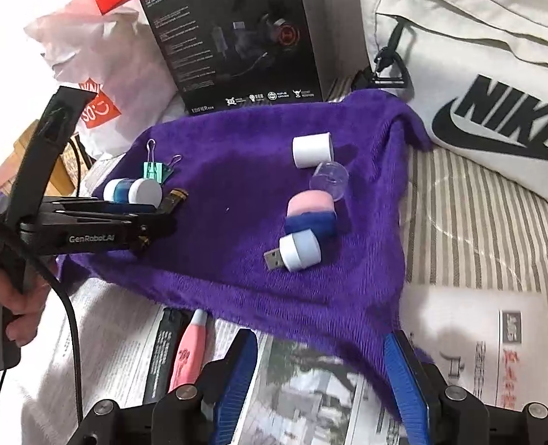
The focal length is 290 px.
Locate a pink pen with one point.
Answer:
(189, 351)

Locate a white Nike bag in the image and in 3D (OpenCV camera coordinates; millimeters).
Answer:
(528,96), at (163, -95, 127)

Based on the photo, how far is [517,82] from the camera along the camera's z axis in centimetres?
13.0

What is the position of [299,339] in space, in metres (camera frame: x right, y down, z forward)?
(0.013, 0.067, 0.159)

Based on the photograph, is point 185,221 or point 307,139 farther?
point 185,221

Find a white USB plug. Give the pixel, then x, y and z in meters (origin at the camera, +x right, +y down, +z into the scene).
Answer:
(298,250), at (0.015, 0.017, 0.178)

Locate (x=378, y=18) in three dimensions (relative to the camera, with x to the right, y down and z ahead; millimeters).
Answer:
(78, -178, 193)

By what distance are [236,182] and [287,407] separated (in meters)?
0.199

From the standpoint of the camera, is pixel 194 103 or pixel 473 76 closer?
pixel 473 76

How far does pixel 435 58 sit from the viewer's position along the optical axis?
0.564ft

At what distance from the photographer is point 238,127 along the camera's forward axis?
1.035 feet

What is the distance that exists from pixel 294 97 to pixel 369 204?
21.2 centimetres

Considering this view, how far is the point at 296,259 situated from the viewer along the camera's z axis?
17.8 centimetres

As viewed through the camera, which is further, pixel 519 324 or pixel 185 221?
pixel 185 221

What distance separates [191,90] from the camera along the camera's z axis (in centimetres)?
38.7

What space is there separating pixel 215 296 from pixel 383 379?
0.101 metres

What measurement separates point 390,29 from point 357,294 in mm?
211

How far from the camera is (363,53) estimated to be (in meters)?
0.357

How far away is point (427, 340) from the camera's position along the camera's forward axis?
0.445 ft

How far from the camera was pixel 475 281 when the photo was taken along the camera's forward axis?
0.150 meters
